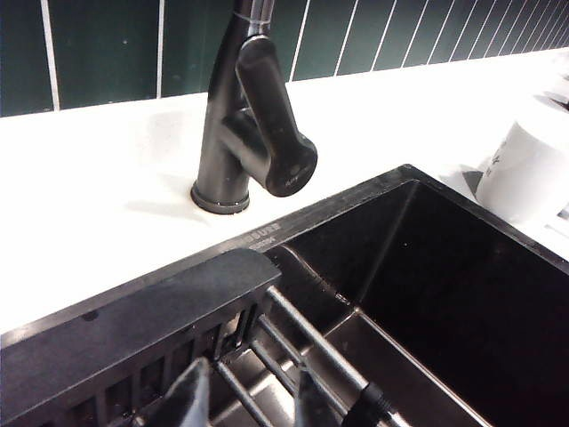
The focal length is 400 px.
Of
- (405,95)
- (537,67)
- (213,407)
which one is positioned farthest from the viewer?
(537,67)

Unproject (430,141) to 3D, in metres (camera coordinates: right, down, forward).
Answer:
(0.185, -0.097, 0.539)

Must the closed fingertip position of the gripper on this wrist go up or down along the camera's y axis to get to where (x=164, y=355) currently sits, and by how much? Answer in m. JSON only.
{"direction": "down", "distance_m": 0.043}

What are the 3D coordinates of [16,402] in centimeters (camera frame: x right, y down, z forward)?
(-12.2, 8.3, 17.8)

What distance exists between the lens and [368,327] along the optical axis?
0.527 meters

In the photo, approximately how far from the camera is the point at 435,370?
48.8cm

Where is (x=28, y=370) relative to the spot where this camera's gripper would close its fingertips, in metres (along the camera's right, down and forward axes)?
(-0.115, 0.035, 0.095)

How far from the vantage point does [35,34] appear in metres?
0.241

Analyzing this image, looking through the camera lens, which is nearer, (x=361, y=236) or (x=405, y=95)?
(x=361, y=236)

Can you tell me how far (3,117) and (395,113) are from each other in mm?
482

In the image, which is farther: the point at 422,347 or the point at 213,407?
the point at 422,347

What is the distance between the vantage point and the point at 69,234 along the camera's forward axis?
0.883 feet

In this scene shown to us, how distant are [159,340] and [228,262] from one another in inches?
2.81

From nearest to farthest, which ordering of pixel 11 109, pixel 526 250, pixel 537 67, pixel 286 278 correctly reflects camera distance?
1. pixel 11 109
2. pixel 286 278
3. pixel 526 250
4. pixel 537 67

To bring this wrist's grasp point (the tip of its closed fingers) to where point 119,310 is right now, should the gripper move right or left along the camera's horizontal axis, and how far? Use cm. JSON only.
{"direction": "left", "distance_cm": 8.7}

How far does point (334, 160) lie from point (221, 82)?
0.661 feet

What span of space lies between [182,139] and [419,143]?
31.7 cm

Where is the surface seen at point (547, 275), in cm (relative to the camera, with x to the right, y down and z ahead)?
(23.7, 5.7, 37.7)

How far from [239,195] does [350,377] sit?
0.157 metres

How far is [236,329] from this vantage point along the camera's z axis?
0.920 ft

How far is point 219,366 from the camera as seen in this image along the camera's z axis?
0.943ft

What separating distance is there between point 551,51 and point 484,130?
2.317 ft

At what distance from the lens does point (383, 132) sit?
53.1cm

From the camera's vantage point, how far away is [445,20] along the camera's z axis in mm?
590

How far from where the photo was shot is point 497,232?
1.304 ft

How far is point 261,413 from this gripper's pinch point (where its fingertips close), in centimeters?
20.2
